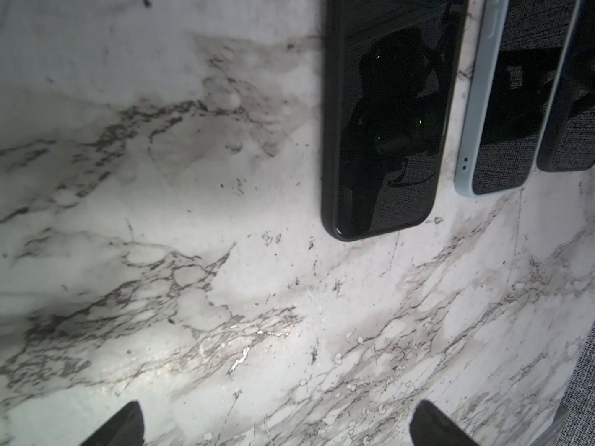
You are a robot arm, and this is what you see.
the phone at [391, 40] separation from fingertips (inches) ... 5.8
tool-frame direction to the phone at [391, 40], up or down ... up
